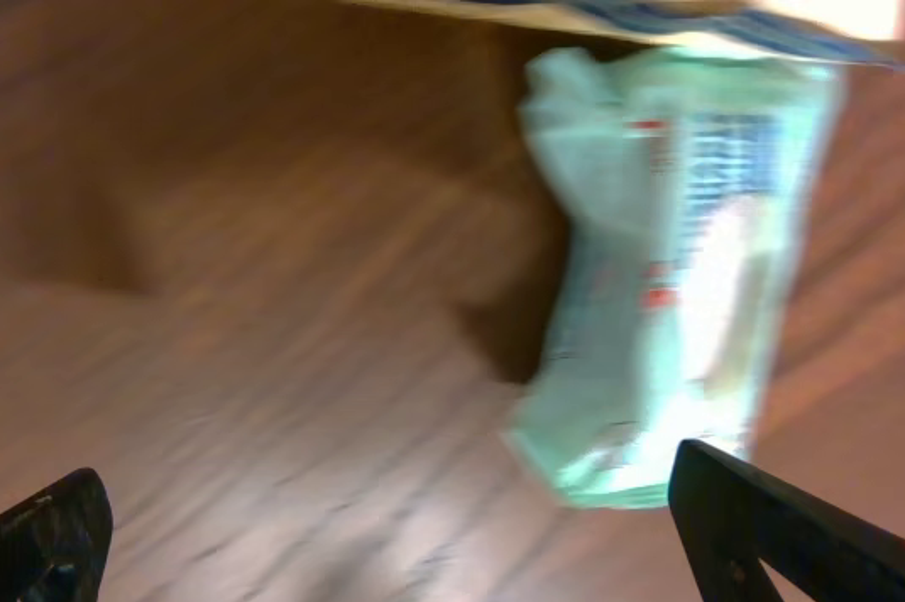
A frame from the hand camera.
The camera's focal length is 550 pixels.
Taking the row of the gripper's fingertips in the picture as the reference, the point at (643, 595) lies below it.
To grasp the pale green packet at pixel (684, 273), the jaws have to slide right.
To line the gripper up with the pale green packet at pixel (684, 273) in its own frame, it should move 6 centimeters right and 3 centimeters up.
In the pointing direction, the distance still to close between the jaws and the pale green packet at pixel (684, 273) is 3 centimeters.
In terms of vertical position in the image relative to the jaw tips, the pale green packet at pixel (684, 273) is further up.
